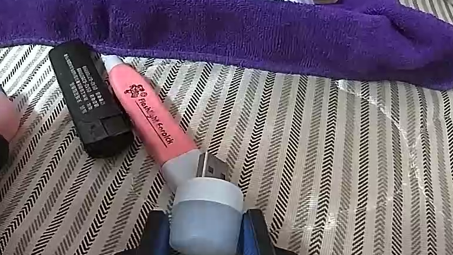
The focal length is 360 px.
The span of the black rectangular stick seen at [89, 97] from edge to edge is 2.1 centimetres.
The Euclidean distance from the pale blue cap seen at [203, 216] to the pink flashlight stick seen at [148, 113] measures 5.9 centimetres.
In this photo, of the pale blue cap and the black rectangular stick seen at [89, 97], the more distant one is the black rectangular stick.
